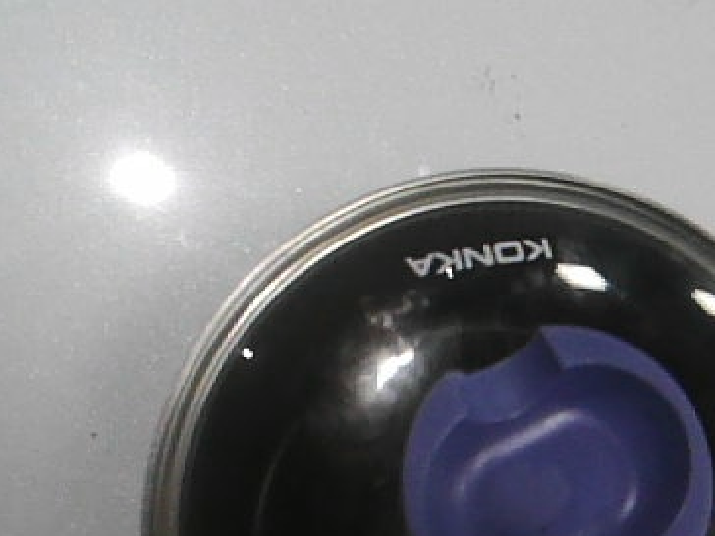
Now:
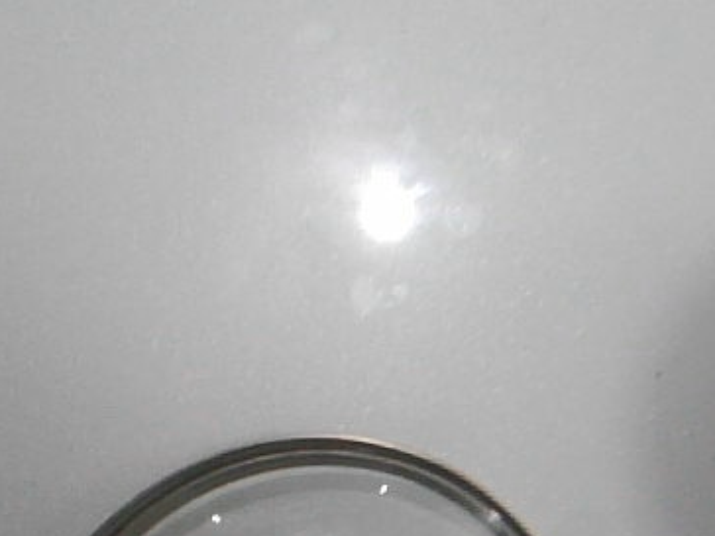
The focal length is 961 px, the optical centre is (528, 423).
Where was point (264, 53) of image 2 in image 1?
out of view
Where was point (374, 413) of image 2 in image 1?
out of view
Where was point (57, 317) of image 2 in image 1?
out of view
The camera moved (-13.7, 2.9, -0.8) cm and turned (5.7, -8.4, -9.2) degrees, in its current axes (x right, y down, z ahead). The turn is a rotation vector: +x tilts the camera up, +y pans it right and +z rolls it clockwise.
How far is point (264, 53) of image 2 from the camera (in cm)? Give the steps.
Match in image 1: out of view, so can't triangulate
Depth by eye ~ 36.2 cm
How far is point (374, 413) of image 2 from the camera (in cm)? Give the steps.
Match in image 1: out of view, so can't triangulate
Depth by eye ~ 32.6 cm
